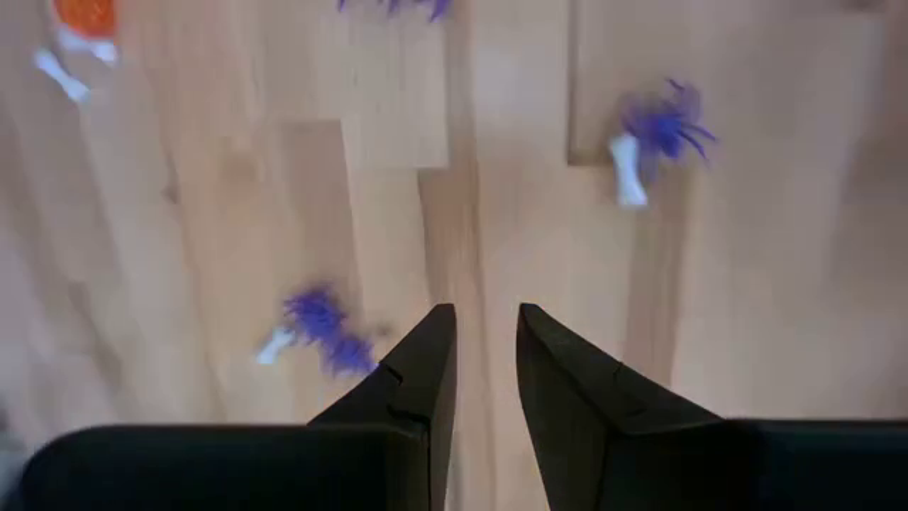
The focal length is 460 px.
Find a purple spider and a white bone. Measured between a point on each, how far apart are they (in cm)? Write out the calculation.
Purple spider: at (660, 119), depth ≈ 15.6 cm
White bone: at (626, 146), depth ≈ 16.0 cm
Difference across the image ≈ 1.3 cm
Depth difference = 16.0 − 15.6 = 0.4 cm
Straight-line distance = √(difference across the image² + depth difference²) = √(1.3² + 0.4²) = 1.4 cm
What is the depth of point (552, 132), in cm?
16.5
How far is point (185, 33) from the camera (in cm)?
18.7
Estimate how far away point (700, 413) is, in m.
0.061
